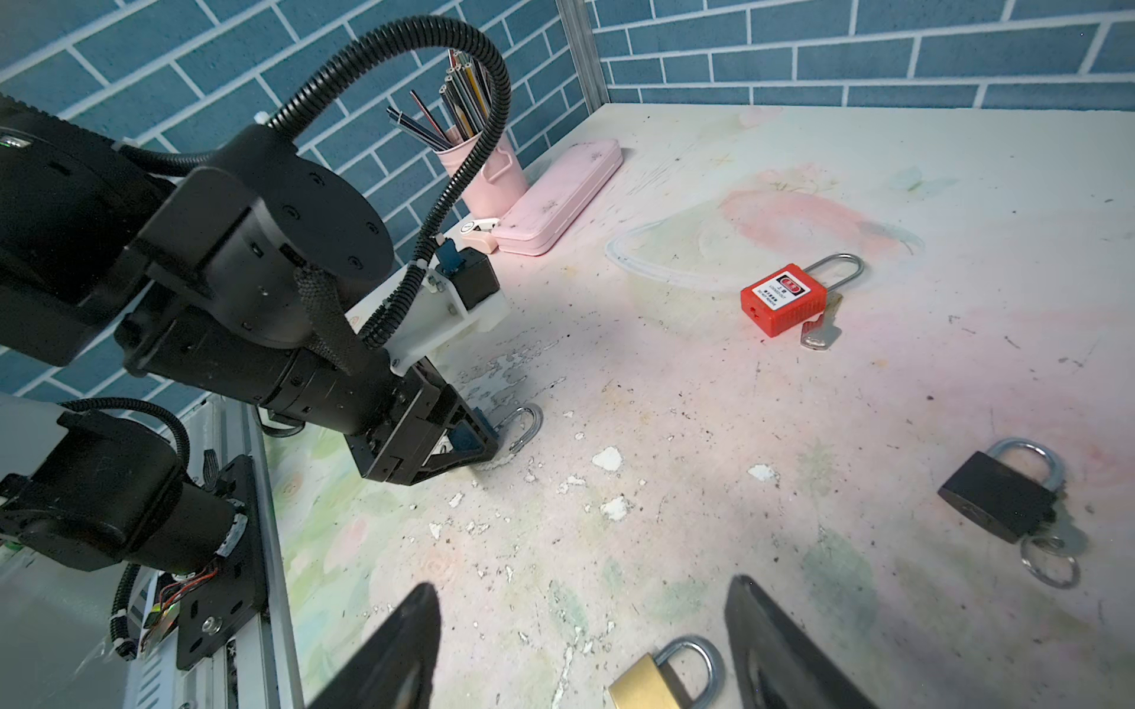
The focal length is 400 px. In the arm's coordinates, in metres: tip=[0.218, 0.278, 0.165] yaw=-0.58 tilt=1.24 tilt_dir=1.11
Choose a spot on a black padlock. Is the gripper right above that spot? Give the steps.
Black padlock: at (998, 500)
Where the gripper would land: (679, 689)
Offset right in the image ~ 0.165 m
Offset up in the image ~ 0.058 m
Image right, in the arm's axes = (cos(yaw), sin(yaw)) = (cos(-0.58), sin(-0.58)) = (0.836, -0.548)
Image up, in the arm's axes = (-sin(yaw), cos(yaw)) = (0.548, 0.836)
Move = offset right * image right + offset up * image up = 0.165 * (0.836, -0.548) + 0.058 * (0.548, 0.836) = (0.170, -0.042) m
Target = tip + move = (0.218, 0.278) + (0.170, -0.042) = (0.388, 0.236) m
Length of the move = sqrt(0.170**2 + (-0.042)**2) = 0.175 m
Lined up (within 0.02 m)? 0.175 >= 0.02, so no
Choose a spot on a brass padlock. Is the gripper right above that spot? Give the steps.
Brass padlock: at (651, 684)
Where the gripper would land: (679, 689)
Offset right in the image ~ -0.012 m
Offset up in the image ~ 0.002 m
Image right, in the arm's axes = (cos(yaw), sin(yaw)) = (cos(-0.58), sin(-0.58)) = (0.836, -0.548)
Image up, in the arm's axes = (-sin(yaw), cos(yaw)) = (0.548, 0.836)
Move = offset right * image right + offset up * image up = -0.012 * (0.836, -0.548) + 0.002 * (0.548, 0.836) = (-0.009, 0.008) m
Target = tip + move = (0.218, 0.278) + (-0.009, 0.008) = (0.209, 0.286) m
Length of the move = sqrt((-0.009)**2 + 0.008**2) = 0.012 m
Lined up (within 0.02 m)? 0.012 < 0.02, so yes
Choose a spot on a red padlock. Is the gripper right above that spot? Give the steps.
Red padlock: at (781, 300)
Where the gripper would land: (679, 689)
Offset right in the image ~ 0.118 m
Offset up in the image ~ 0.207 m
Image right, in the arm's axes = (cos(yaw), sin(yaw)) = (cos(-0.58), sin(-0.58)) = (0.836, -0.548)
Image up, in the arm's axes = (-sin(yaw), cos(yaw)) = (0.548, 0.836)
Move = offset right * image right + offset up * image up = 0.118 * (0.836, -0.548) + 0.207 * (0.548, 0.836) = (0.212, 0.108) m
Target = tip + move = (0.218, 0.278) + (0.212, 0.108) = (0.430, 0.386) m
Length of the move = sqrt(0.212**2 + 0.108**2) = 0.238 m
Lined up (within 0.02 m)? 0.238 >= 0.02, so no
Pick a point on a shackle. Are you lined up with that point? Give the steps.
Shackle: at (528, 423)
Where the gripper would land: (679, 689)
Offset right in the image ~ -0.094 m
Offset up in the image ~ 0.173 m
Image right, in the arm's axes = (cos(yaw), sin(yaw)) = (cos(-0.58), sin(-0.58)) = (0.836, -0.548)
Image up, in the arm's axes = (-sin(yaw), cos(yaw)) = (0.548, 0.836)
Move = offset right * image right + offset up * image up = -0.094 * (0.836, -0.548) + 0.173 * (0.548, 0.836) = (0.016, 0.196) m
Target = tip + move = (0.218, 0.278) + (0.016, 0.196) = (0.234, 0.474) m
Length of the move = sqrt(0.016**2 + 0.196**2) = 0.197 m
Lined up (within 0.02 m)? 0.197 >= 0.02, so no
